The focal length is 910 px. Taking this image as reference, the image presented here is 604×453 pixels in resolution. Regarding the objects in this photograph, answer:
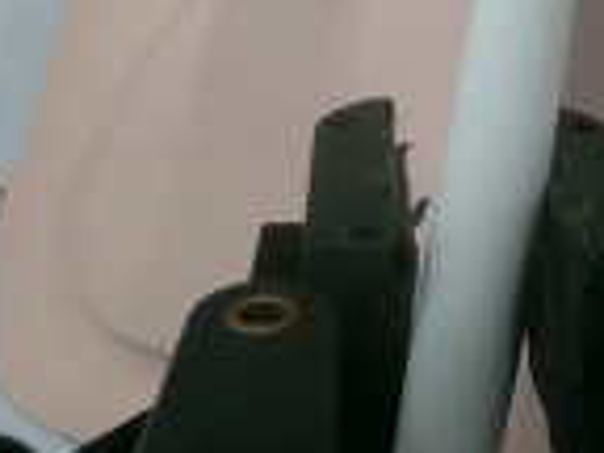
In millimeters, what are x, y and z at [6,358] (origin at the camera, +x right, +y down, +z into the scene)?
(-50, 23, 164)

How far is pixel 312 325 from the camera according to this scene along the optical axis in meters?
0.08

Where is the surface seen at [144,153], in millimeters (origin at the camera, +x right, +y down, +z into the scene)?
(-27, -13, 165)

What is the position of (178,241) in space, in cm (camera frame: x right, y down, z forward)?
(-2.1, 0.2, 15.9)

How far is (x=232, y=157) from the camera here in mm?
160

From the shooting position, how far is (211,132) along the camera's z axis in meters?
0.16

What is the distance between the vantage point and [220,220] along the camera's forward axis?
0.518ft

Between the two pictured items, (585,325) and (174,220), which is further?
(174,220)

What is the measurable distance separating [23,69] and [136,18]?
0.18 meters

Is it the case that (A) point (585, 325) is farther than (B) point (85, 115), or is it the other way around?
(B) point (85, 115)

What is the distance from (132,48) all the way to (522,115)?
0.10 meters

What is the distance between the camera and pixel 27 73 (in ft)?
1.10

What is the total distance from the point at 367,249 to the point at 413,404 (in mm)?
17

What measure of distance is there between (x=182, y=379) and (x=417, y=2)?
4.01 inches

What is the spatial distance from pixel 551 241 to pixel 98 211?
96 millimetres

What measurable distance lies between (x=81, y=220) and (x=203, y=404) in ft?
0.34

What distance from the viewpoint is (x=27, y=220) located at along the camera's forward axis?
16.9 centimetres

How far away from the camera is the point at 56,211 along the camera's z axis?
16.7 cm

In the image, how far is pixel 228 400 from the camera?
6.9cm

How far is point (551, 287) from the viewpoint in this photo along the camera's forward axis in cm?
9.1
